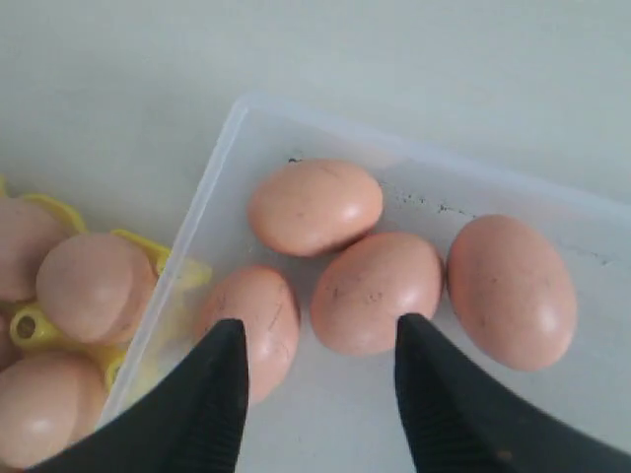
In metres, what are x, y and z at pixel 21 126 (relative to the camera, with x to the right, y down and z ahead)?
(-0.167, -0.051, 0.280)

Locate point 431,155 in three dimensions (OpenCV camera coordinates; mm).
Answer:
(56, -30, 233)

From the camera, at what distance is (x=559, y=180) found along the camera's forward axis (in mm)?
220

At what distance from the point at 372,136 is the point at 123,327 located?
14.1 cm

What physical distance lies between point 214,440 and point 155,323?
12.5 centimetres

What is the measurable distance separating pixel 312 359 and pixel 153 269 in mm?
82

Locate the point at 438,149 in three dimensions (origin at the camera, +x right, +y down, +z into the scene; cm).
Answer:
(6.0, -3.2, 23.3)

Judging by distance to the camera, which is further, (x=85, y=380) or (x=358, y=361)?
(x=358, y=361)

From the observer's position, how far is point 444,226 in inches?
8.82

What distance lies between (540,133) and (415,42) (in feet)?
0.25

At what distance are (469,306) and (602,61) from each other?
14.0cm

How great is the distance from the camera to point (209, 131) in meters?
0.26

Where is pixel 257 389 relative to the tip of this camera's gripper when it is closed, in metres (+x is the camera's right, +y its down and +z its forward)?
(-0.023, 0.031, 0.063)

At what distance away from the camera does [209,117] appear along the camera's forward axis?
10.21 inches

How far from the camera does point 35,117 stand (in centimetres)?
27.9

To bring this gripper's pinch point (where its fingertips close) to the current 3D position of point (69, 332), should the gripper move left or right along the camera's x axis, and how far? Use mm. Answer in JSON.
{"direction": "left", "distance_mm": 94}

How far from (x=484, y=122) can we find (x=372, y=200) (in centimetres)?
7.6

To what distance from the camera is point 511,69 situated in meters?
0.23

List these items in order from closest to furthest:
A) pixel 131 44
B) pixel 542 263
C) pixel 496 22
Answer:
1. pixel 542 263
2. pixel 496 22
3. pixel 131 44

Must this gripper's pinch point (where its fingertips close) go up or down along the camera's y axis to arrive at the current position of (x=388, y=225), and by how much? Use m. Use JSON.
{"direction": "up", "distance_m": 0.030}

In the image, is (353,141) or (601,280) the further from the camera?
(353,141)

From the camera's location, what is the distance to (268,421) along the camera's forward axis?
224 mm

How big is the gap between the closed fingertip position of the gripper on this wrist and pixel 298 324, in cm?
7.9

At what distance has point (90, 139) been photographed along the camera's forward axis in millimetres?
270

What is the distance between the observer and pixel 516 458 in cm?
6.2

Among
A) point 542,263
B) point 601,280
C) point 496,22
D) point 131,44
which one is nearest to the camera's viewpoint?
point 542,263
